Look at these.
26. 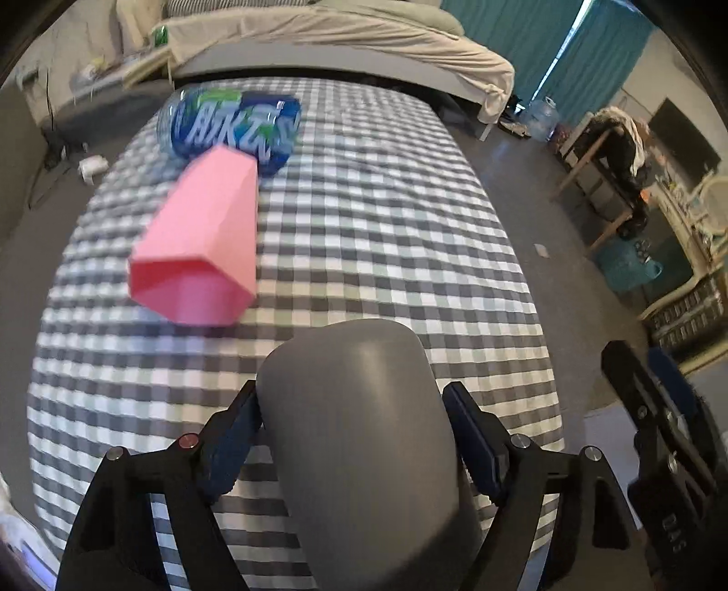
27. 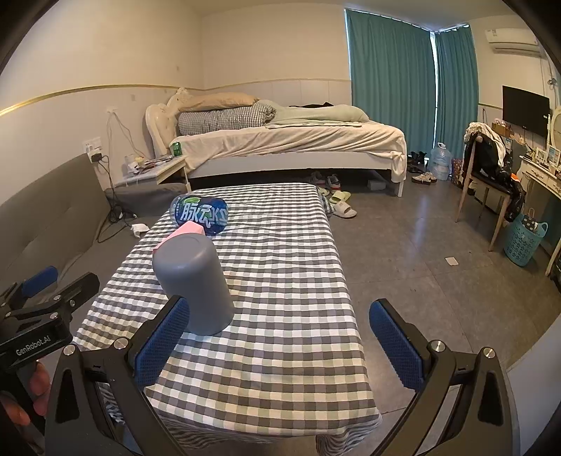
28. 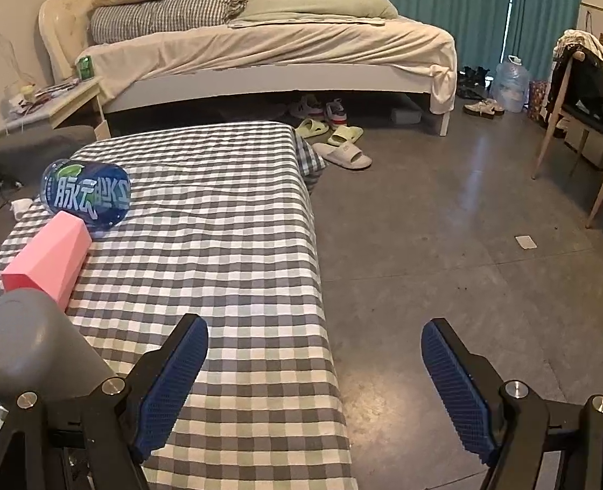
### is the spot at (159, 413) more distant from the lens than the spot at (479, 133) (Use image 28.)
nope

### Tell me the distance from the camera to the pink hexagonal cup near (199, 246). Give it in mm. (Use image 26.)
Estimated at 96 mm.

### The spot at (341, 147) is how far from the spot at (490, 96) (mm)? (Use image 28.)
Somewhere around 1955 mm.

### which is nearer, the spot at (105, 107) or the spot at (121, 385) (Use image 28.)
The spot at (121, 385), I think.

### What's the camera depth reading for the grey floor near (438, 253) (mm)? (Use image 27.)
I'd say 1046 mm.

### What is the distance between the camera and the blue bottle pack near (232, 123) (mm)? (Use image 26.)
Somewhere near 150 mm.

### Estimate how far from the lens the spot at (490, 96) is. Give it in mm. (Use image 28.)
2368 mm.

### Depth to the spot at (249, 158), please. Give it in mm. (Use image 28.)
Close to 429 mm.

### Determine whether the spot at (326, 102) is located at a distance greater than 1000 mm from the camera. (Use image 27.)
yep

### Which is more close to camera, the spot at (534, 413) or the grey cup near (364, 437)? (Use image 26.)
The grey cup near (364, 437).

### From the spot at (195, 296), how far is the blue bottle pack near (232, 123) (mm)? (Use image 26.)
Approximately 130 mm.

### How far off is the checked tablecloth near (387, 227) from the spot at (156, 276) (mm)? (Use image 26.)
156 mm

